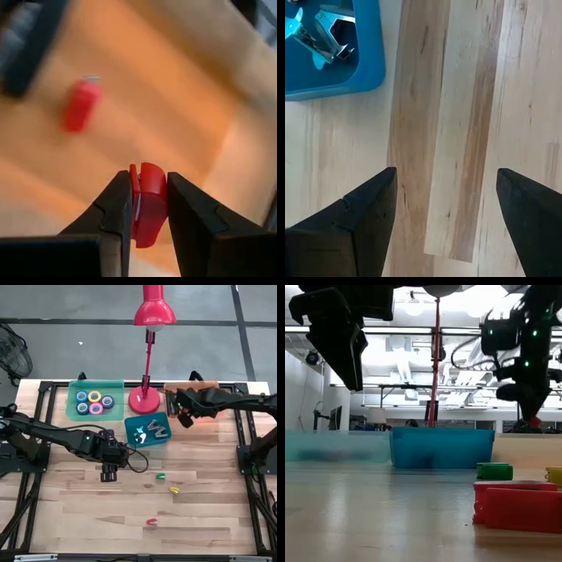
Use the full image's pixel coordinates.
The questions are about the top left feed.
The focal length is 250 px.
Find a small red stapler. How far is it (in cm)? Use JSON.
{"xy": [145, 202], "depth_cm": 9.2}
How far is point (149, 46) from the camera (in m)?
0.23
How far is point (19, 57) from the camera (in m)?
0.16
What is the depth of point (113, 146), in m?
0.21
